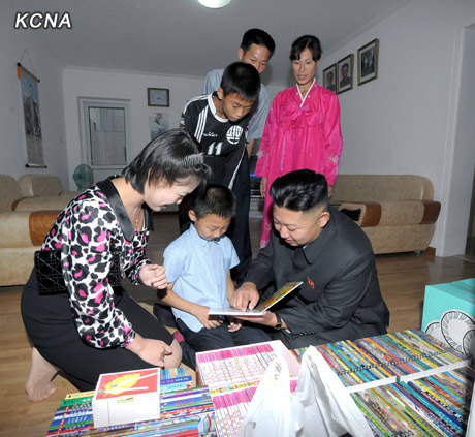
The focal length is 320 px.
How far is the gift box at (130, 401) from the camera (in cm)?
58.9
